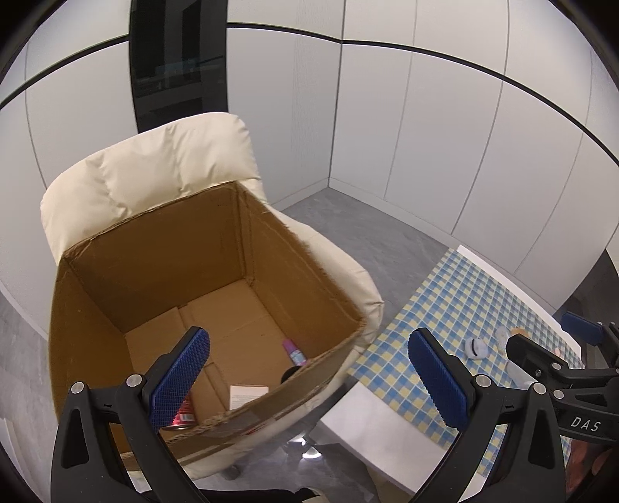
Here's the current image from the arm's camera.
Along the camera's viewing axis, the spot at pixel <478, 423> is 1.6 in out.
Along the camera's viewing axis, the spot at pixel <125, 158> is 13.6 in out.
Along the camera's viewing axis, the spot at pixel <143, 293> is 13.0 in out.
